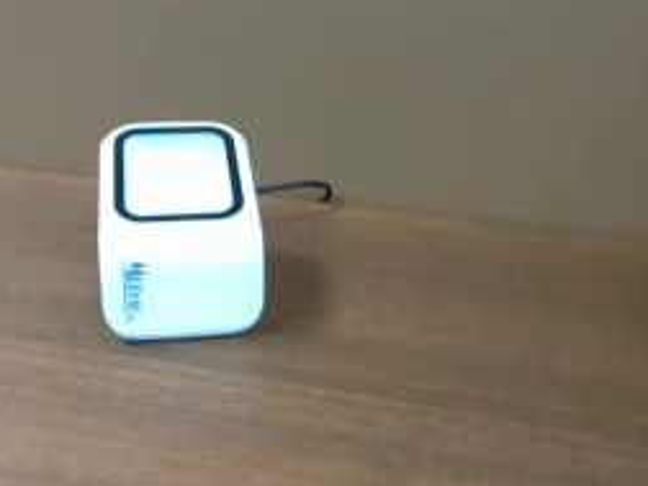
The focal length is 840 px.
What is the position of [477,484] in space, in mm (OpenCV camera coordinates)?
(68, 108, 374)

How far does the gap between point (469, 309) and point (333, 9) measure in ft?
0.770

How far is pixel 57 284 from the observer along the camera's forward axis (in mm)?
517

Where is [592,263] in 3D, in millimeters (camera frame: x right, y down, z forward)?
(183, 14, 570)

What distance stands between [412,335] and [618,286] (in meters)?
0.154

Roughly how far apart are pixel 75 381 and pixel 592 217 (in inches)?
15.27

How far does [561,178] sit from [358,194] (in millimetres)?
151

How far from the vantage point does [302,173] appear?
646mm

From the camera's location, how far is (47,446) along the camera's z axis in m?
0.385

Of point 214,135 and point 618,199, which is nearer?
point 214,135

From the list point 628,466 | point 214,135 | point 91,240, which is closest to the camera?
point 628,466

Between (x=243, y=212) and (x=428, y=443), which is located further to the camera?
(x=243, y=212)

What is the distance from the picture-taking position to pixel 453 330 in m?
0.489

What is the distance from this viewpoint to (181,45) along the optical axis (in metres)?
0.619

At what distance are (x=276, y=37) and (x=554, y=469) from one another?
0.362 m

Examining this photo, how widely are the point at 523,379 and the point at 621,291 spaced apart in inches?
5.19

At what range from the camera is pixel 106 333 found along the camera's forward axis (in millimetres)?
472

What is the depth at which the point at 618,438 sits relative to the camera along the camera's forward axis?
406mm

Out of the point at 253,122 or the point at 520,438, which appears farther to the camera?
the point at 253,122

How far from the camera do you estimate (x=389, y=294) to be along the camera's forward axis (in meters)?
0.523

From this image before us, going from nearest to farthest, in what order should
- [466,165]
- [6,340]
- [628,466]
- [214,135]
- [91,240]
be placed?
1. [628,466]
2. [6,340]
3. [214,135]
4. [91,240]
5. [466,165]

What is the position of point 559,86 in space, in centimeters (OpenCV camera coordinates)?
(16.4, -10.9, 58.1)

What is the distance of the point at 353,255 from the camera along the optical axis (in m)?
0.568
